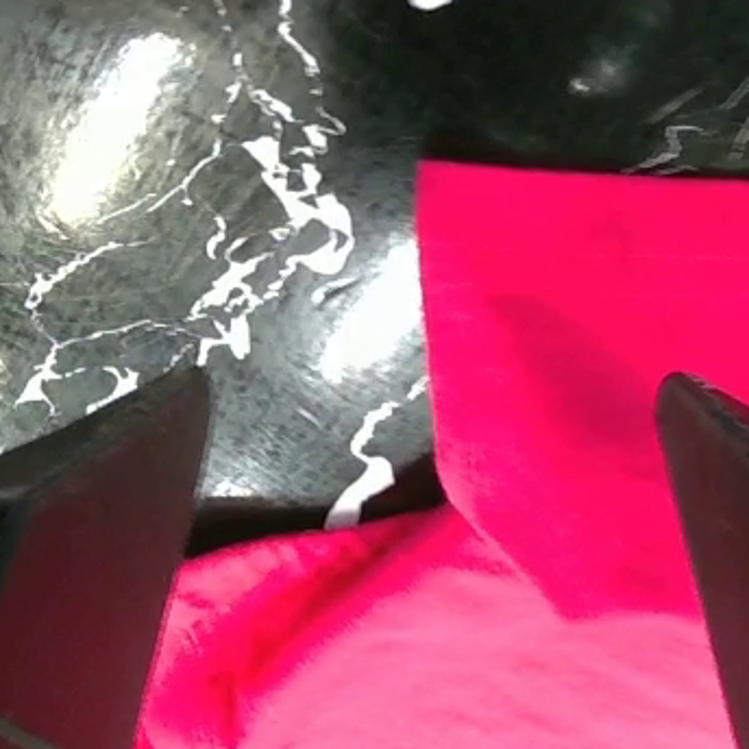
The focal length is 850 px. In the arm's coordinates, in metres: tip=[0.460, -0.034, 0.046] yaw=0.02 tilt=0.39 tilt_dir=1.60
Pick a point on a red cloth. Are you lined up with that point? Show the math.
Red cloth: pixel (501, 645)
Spot straight below the gripper: (436, 347)
Offset right in the picture ≈ 0.017 m
Offset up in the picture ≈ -0.095 m
Picture right, in the arm's axes = (cos(yaw), sin(yaw)) = (cos(0.02), sin(0.02)) = (1.000, 0.020)
Picture up, in the arm's axes = (-sin(yaw), cos(yaw)) = (-0.020, 1.000)
Move = offset right × picture right + offset up × picture up = 0.017 × (1.000, 0.020) + (-0.095) × (-0.020, 1.000) = (0.019, -0.095) m
New position = tip + move = (0.460, -0.034) + (0.019, -0.095) = (0.479, -0.129) m
Length of the move = √(0.019² + (-0.095)²) = 0.097 m
Lined up (within 0.02 m)? 0.097 ≥ 0.02, so no
